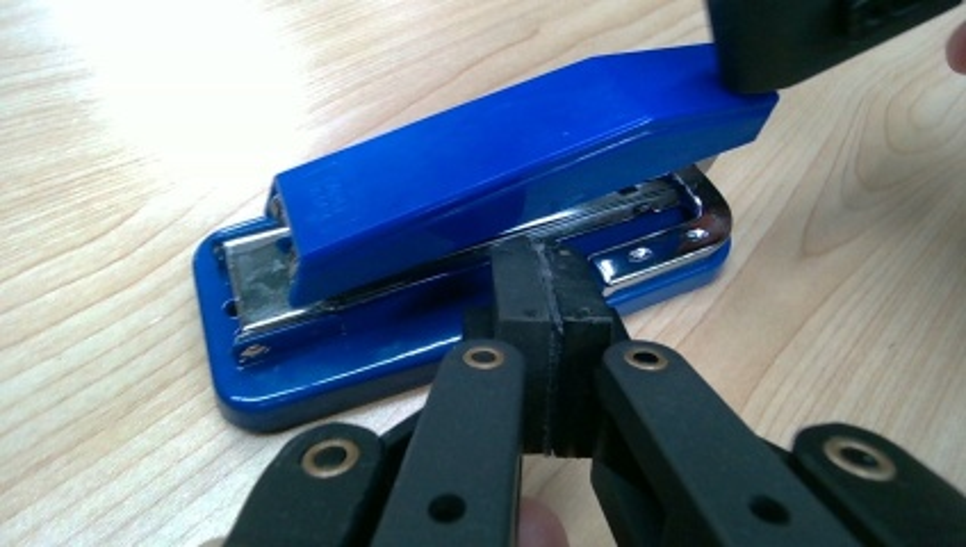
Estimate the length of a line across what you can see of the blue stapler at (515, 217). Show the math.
Actual size ~ 12.5 cm
Opposite edges: (204, 326), (757, 133)
Size in the image = sqrt((757 - 204)**2 + (326 - 133)**2) = 586 px
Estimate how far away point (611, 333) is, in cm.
6.4
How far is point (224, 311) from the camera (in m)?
0.104
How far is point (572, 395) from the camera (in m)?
0.065
